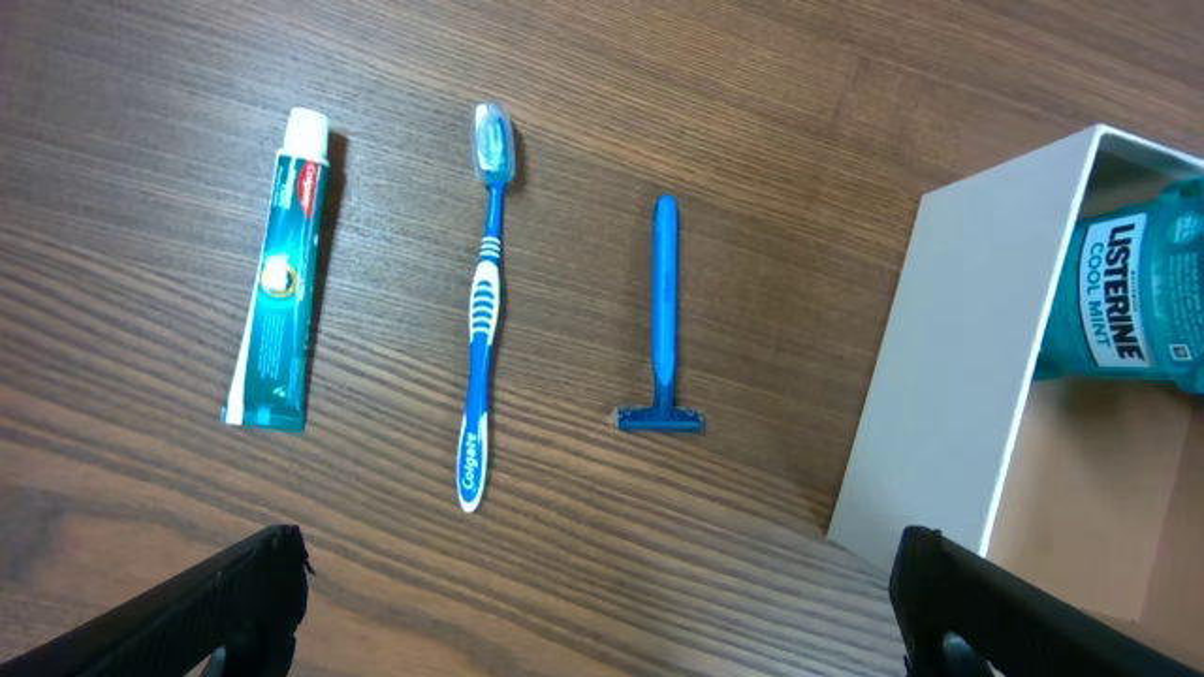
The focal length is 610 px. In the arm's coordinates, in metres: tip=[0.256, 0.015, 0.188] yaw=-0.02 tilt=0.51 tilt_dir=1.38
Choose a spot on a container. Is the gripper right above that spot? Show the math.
Container: at (941, 358)
Going straight down, the gripper lands at: (562, 429)
Offset right in the picture ≈ 0.159 m
Offset up in the picture ≈ 0.034 m
Picture right, in the arm's axes = (cos(yaw), sin(yaw)) = (cos(-0.02), sin(-0.02)) = (1.000, -0.020)
Picture up, in the arm's axes = (-sin(yaw), cos(yaw)) = (0.020, 1.000)
Move = offset right × picture right + offset up × picture up = 0.159 × (1.000, -0.020) + 0.034 × (0.020, 1.000) = (0.160, 0.031) m
Target = tip + move = (0.256, 0.015) + (0.160, 0.031) = (0.416, 0.046) m
Distance to move = √(0.160² + 0.031²) = 0.163 m
Lined up (within 0.02 m)? 0.163 ≥ 0.02, so no
